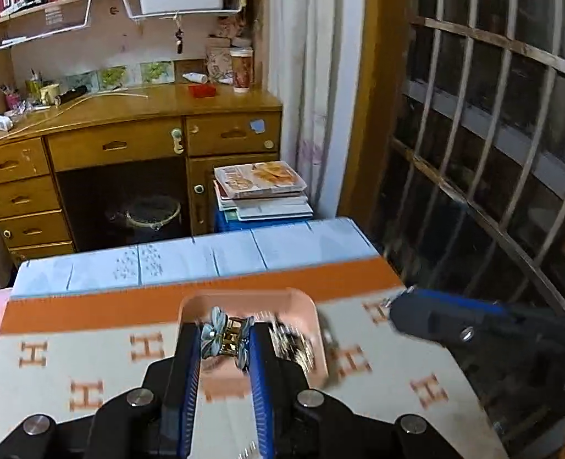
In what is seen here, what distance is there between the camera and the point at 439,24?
0.678 metres

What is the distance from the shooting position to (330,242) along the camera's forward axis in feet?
2.079

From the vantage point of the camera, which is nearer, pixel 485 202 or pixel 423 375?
pixel 423 375

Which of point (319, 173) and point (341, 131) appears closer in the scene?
point (341, 131)

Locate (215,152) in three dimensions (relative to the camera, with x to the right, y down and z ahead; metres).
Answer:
(-0.234, -0.275, 1.170)

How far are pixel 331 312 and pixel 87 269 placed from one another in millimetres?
415

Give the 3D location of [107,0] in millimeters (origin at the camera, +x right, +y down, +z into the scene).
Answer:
(-706, -1041, 1095)

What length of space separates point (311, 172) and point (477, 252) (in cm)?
73.0

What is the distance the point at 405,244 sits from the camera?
3.255 feet

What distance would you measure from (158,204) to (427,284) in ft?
3.750

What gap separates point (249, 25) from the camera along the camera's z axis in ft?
4.277

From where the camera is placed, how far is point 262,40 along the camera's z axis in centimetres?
124.2

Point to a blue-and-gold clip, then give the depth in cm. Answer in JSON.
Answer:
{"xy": [227, 336], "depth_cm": 12.7}

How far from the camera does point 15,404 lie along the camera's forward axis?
28.9cm

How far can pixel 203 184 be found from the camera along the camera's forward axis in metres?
1.226

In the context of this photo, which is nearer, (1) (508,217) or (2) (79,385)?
(2) (79,385)

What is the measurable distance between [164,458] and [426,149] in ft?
3.093

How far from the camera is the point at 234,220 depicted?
0.996 m
